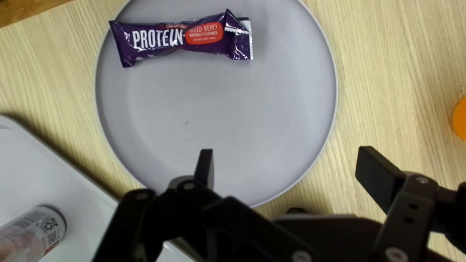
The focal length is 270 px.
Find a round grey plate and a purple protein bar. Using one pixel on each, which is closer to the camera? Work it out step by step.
Round grey plate: pixel (225, 102), depth ≈ 30.0 cm
Purple protein bar: pixel (178, 38), depth ≈ 27.1 cm
Compare the depths: 27.1 < 30.0
Answer: purple protein bar
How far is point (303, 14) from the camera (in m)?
0.276
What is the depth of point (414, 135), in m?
0.288
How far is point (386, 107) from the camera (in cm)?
28.5
